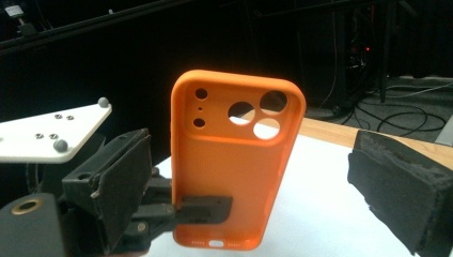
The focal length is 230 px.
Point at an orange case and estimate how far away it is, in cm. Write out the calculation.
Pixel: (229, 163)
Opposite edges: (172, 155), (285, 168)
Apparent size = sqrt((285 - 172)^2 + (168 - 155)^2) = 114 px
Actual size ≈ 7.6 cm
Depth = focal length * actual size / apparent size = 230 * 7.6 / 114 = 15.3 cm
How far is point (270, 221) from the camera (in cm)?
34.3
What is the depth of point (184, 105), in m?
0.138
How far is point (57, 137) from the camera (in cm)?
12.3
